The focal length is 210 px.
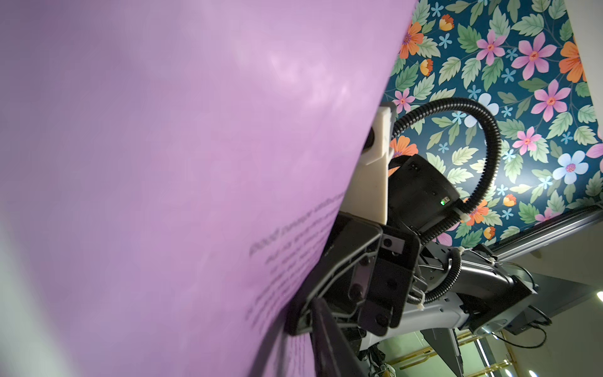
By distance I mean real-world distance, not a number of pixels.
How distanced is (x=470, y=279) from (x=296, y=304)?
0.342 meters

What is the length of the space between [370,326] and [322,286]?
0.199ft

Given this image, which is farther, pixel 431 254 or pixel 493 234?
pixel 493 234

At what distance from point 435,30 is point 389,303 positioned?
680 millimetres

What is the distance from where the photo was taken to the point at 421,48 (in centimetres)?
55.3

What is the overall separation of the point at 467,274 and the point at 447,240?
1.489ft

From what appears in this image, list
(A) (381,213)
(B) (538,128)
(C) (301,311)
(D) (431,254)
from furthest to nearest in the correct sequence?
(B) (538,128) > (D) (431,254) > (A) (381,213) > (C) (301,311)

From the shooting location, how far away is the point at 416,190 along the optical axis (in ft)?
0.616

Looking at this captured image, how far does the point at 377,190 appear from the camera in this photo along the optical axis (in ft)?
0.456

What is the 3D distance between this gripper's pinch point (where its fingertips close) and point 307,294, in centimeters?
0.9

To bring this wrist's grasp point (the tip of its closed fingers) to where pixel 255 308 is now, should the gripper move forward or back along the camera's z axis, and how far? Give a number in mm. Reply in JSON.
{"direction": "back", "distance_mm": 28}

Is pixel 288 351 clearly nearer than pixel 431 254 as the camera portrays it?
Yes

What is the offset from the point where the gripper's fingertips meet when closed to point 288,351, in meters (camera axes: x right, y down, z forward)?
(-0.002, 0.020, 0.002)

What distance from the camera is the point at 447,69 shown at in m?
0.561

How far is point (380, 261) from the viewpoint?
0.476 ft

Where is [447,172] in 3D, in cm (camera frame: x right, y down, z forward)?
(46.1, -4.8, 62.1)

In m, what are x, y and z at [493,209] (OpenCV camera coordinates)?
(0.616, 0.056, 0.640)

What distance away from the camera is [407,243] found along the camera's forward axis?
140 millimetres

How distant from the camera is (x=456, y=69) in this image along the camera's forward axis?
559 mm

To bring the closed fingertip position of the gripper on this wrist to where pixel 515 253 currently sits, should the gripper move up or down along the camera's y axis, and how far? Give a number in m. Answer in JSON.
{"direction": "down", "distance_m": 0.132}

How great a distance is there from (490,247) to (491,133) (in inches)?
27.90

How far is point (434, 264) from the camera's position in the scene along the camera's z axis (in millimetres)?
251

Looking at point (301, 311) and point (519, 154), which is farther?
point (519, 154)

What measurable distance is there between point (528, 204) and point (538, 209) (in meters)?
0.034

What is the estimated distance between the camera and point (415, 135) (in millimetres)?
604

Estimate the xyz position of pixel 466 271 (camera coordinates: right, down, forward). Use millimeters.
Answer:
(248, 108, 296)

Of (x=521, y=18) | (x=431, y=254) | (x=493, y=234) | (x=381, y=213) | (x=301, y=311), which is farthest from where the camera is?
(x=493, y=234)
